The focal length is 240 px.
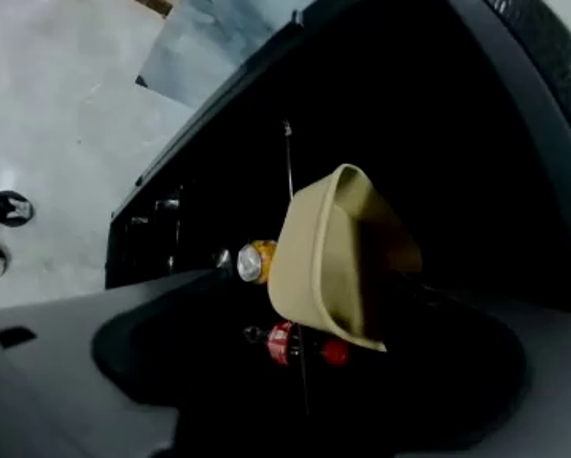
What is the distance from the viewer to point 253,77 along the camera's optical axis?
15.6 cm

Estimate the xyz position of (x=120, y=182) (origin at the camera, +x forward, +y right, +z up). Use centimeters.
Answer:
(78.5, -60.7, 14.1)

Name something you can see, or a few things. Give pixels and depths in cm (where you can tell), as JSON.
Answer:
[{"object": "yellow can", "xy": [255, 263], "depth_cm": 33.6}, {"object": "tan bowl-shaped container", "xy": [336, 253]}, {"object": "red can", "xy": [280, 344], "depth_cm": 27.9}]

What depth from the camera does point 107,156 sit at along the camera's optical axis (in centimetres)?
75.1

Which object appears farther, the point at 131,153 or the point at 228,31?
the point at 131,153

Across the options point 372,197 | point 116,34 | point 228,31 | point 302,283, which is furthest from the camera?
point 116,34

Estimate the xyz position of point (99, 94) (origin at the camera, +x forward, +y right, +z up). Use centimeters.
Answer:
(71.5, -74.7, 47.0)

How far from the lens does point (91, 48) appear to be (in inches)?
26.04

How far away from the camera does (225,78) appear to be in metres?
0.834

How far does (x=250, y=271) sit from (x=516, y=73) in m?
0.336

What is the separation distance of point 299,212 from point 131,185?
89.2 centimetres

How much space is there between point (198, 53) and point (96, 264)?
811 millimetres

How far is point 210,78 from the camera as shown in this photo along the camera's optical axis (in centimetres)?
82.7

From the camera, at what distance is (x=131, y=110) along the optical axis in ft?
2.659

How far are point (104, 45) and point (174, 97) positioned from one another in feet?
1.312

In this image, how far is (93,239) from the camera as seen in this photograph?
2.326 ft

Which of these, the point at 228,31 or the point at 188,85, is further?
the point at 188,85

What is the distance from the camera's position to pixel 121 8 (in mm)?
719
